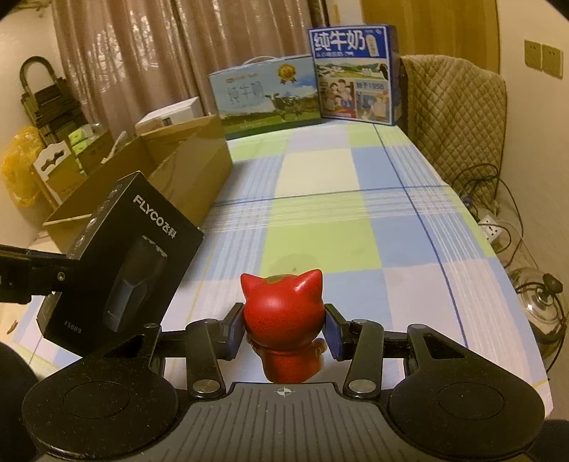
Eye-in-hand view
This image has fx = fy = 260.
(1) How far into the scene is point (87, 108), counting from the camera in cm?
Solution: 140.4
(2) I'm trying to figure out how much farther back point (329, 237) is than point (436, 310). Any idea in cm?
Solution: 11.3
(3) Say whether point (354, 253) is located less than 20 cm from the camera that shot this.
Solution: no
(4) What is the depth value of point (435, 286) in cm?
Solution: 26.0
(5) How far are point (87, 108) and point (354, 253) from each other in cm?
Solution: 220.7
